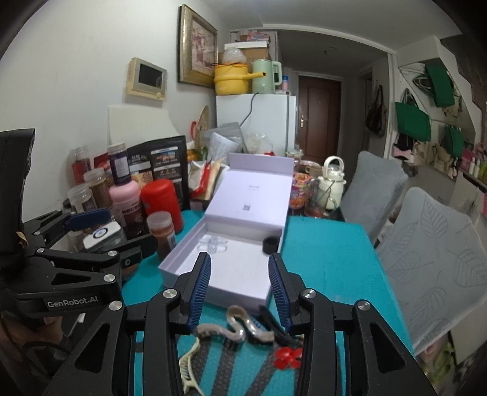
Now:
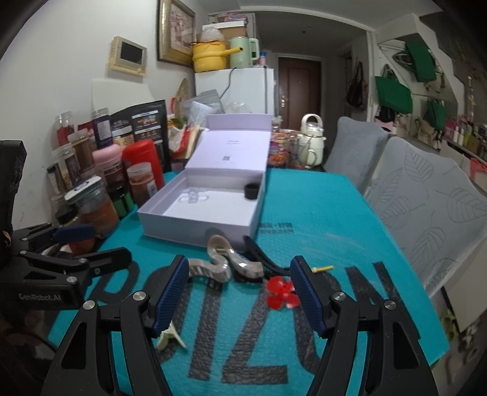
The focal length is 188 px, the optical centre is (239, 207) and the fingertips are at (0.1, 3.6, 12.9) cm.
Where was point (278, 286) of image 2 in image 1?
[285, 355]
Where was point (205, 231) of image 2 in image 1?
[224, 294]
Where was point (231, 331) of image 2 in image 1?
[242, 385]
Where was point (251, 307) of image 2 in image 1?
[261, 366]
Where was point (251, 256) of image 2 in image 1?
[265, 323]
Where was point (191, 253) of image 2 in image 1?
[211, 313]
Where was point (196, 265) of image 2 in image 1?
[216, 330]
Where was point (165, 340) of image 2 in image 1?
[187, 388]
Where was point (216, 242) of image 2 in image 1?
[235, 311]
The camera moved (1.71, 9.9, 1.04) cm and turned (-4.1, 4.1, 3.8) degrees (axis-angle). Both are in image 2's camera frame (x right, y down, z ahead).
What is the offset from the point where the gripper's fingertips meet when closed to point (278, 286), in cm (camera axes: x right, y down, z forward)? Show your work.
Same point in image 1: (285, 355)
Lens distortion: too large to triangulate
Depth by eye ≈ 22.1 cm
Right of the camera ≈ 4.9 cm
Down from the camera ≈ 10.0 cm
From the fingertips = (right, down, depth) - fingertips = (4.9, 10.0, 22.1) - (0.1, 3.6, 12.9) = (4.8, 6.4, 9.2) cm
Between the fingers? no
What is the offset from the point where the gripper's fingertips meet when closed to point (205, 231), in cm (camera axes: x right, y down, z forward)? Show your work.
Same point in image 1: (224, 294)
Lens distortion: too large to triangulate
Depth by eye ≈ 30.6 cm
Right of the camera = (x - centre x) · depth / focal length = (205 - 239) · 30.6 / 188 = -5.5 cm
Down from the camera = (y - centre y) · depth / focal length = (231 - 207) · 30.6 / 188 = 3.9 cm
From the fingertips = (right, down, depth) - fingertips = (-5.5, 3.9, 30.6) - (0.1, 3.6, 12.9) = (-5.6, 0.3, 17.7) cm
Between the fingers? no
